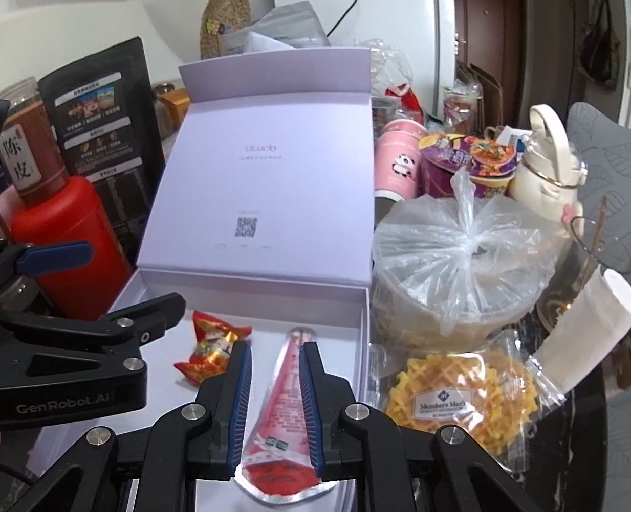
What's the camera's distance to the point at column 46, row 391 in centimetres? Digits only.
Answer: 6.4
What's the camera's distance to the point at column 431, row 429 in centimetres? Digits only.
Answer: 17.5
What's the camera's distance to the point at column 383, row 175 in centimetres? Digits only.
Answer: 37.8
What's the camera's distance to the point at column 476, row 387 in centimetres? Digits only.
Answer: 18.2
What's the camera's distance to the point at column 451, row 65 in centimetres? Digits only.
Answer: 68.6
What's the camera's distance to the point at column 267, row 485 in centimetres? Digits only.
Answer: 17.1
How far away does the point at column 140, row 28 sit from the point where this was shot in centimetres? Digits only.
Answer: 40.1
